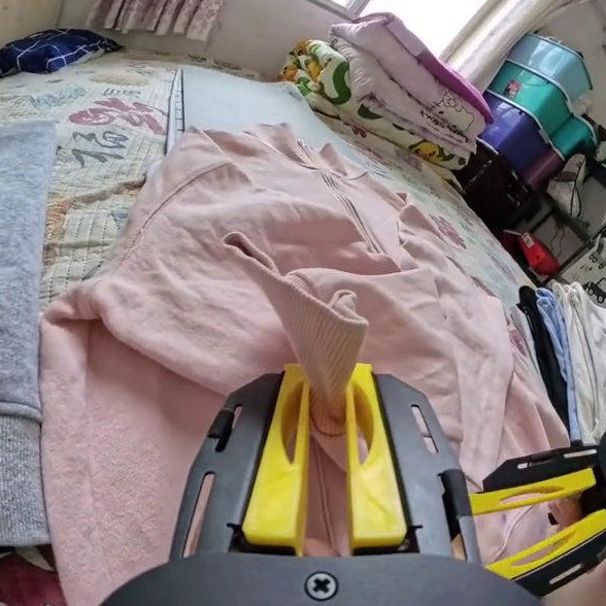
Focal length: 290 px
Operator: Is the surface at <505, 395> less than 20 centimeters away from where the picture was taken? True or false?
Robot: false
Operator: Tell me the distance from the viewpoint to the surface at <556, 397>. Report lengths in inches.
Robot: 24.4 inches
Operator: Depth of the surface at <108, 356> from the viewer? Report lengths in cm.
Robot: 23.4 centimeters
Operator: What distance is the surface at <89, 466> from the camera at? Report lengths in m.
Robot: 0.164 meters
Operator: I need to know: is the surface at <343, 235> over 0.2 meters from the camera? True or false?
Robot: true
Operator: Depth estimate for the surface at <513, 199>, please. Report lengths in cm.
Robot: 233.5 centimeters
